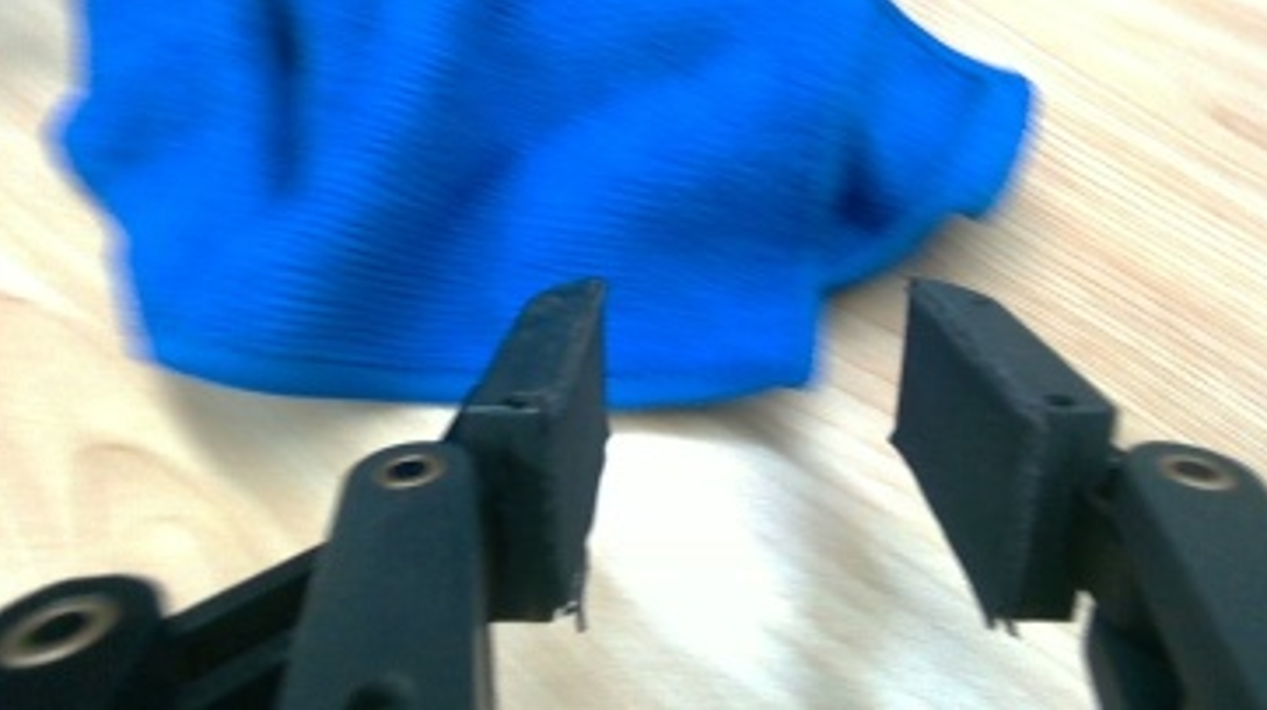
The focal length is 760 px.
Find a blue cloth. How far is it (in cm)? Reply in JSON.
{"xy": [463, 89], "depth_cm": 15.9}
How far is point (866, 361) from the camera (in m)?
0.15
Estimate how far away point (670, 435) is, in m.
0.14
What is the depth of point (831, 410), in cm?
14.4
